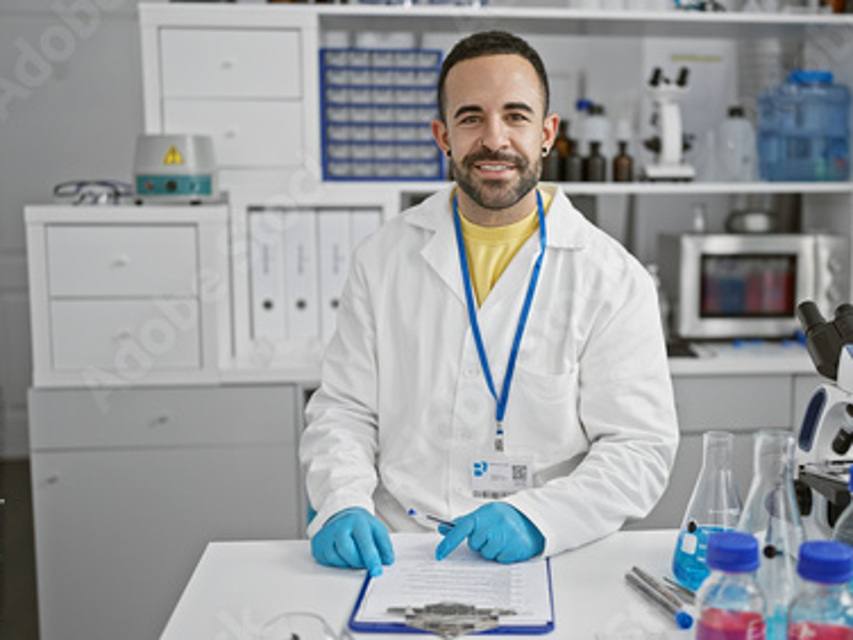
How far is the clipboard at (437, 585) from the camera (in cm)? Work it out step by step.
Endpoints: (350, 612), (555, 612)
Physical size ~ 25.6 cm
Size in the image = 555 - 350 = 205 px
Focal length ~ 1010 px
Depth = focal length * physical size / size in the image = 1010 * 25.6 / 205 = 126.1 cm
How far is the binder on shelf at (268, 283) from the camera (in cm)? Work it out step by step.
Endpoints: (265, 209), (268, 341)
Physical size ~ 37.3 cm
Size in the image = sqrt((268 - 265)**2 + (341 - 209)**2) = 132 px
Depth = focal length * physical size / size in the image = 1010 * 37.3 / 132 = 285.4 cm
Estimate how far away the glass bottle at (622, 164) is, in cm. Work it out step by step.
Endpoints: (622, 140), (623, 182)
Physical size ~ 12.8 cm
Size in the image = sqrt((623 - 622)**2 + (182 - 140)**2) = 42 px
Depth = focal length * physical size / size in the image = 1010 * 12.8 / 42 = 307.8 cm
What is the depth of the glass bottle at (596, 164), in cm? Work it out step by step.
Endpoints: (595, 141), (595, 182)
Physical size ~ 12.4 cm
Size in the image = 182 - 141 = 41 px
Depth = focal length * physical size / size in the image = 1010 * 12.4 / 41 = 305.5 cm
